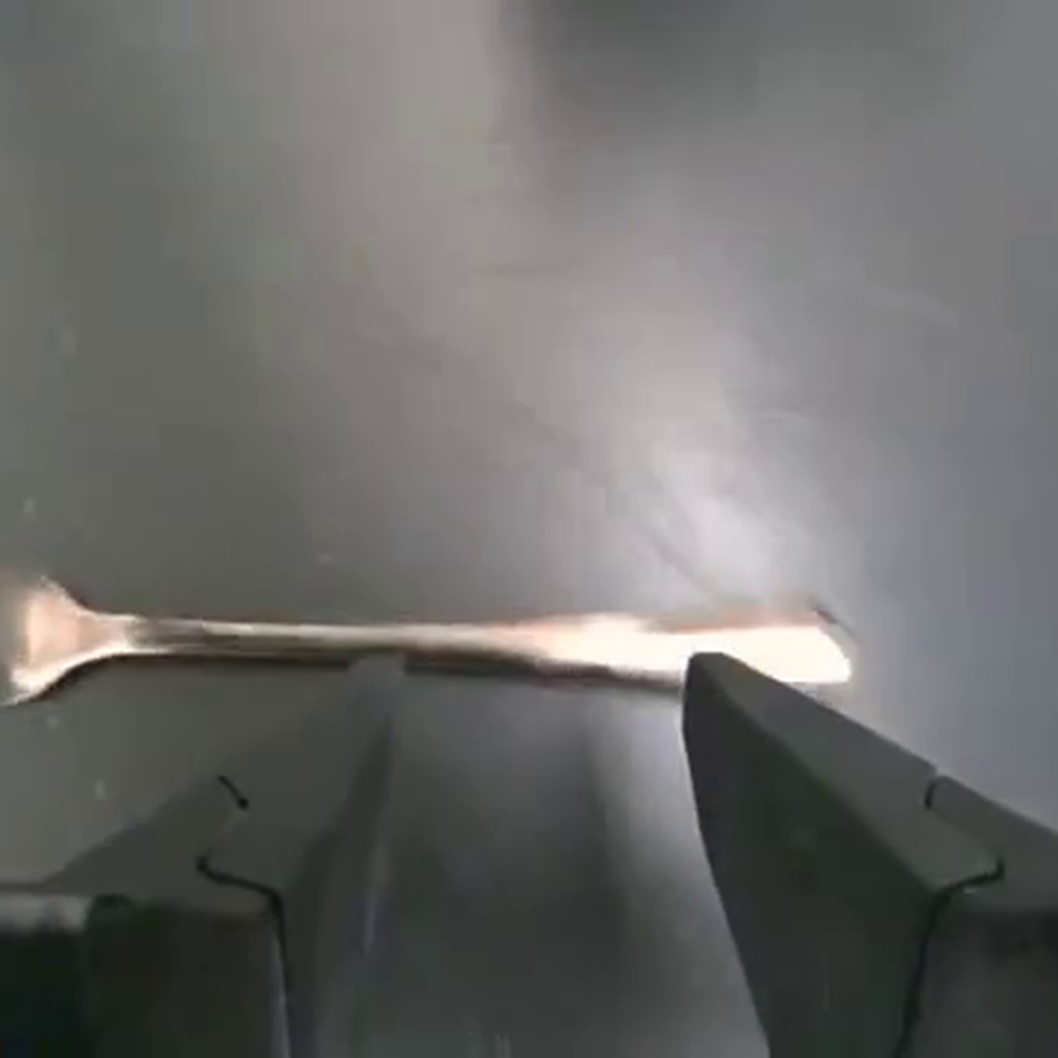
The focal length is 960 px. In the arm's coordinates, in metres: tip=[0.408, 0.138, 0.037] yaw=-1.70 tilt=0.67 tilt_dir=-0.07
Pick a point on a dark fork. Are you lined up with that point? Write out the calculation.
Dark fork: at (236, 639)
Going straight down, the gripper lands at: (536, 730)
Gap right in the image ≈ -0.048 m
Gap up in the image ≈ 0.014 m
Image right, in the arm's axes = (cos(yaw), sin(yaw)) = (cos(-1.70), sin(-1.70)) = (-0.129, -0.992)
Image up, in the arm's axes = (-sin(yaw), cos(yaw)) = (0.992, -0.129)
Move = gap right * image right + gap up * image up = -0.048 * (-0.129, -0.992) + 0.014 * (0.992, -0.129) = (0.020, 0.046) m
Goal = tip + move = (0.408, 0.138) + (0.020, 0.046) = (0.428, 0.184) m
Distance to move = sqrt(0.020^2 + 0.046^2) = 0.050 m
Lined up (within 0.02 m)? 0.050 >= 0.02, so no
